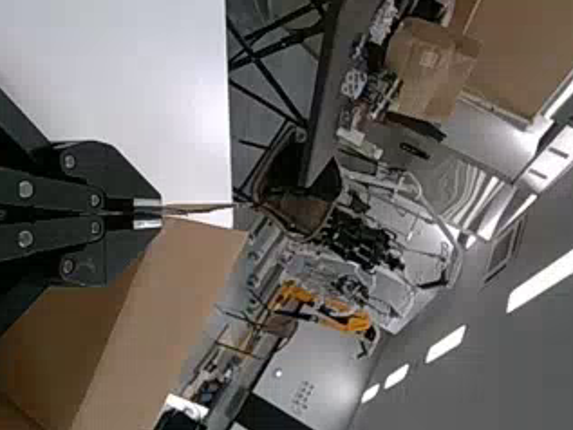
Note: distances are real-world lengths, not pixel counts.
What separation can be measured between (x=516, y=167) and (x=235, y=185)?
3120mm

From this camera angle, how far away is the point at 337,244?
11.143 ft

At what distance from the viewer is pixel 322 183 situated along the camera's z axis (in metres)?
2.04

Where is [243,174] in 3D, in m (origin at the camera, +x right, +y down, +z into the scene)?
(-0.306, -0.294, 2.861)

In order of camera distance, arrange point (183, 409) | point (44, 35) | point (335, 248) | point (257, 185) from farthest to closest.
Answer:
point (335, 248)
point (257, 185)
point (183, 409)
point (44, 35)

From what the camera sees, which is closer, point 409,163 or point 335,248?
point 335,248

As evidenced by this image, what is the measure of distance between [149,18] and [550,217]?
4908 millimetres

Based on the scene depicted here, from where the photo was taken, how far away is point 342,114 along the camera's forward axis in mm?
1422

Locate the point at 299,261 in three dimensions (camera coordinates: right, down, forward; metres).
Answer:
(0.189, 0.649, 5.521)

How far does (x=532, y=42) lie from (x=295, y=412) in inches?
337.03

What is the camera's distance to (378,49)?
1.26 m

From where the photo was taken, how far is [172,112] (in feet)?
1.43

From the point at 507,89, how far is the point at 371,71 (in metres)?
2.26

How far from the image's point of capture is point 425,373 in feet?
18.82

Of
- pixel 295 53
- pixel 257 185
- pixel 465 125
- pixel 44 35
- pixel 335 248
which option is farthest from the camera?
pixel 465 125

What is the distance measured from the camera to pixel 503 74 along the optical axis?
2.96 m

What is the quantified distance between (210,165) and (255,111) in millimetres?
2110

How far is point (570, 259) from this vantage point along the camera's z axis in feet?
10.81

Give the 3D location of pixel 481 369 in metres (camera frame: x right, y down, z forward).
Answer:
(2.064, 1.639, 3.961)

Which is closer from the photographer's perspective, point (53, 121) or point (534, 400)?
point (53, 121)

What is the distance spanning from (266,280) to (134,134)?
15.932ft

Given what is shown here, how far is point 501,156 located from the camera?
13.516 ft

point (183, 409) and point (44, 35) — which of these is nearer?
point (44, 35)
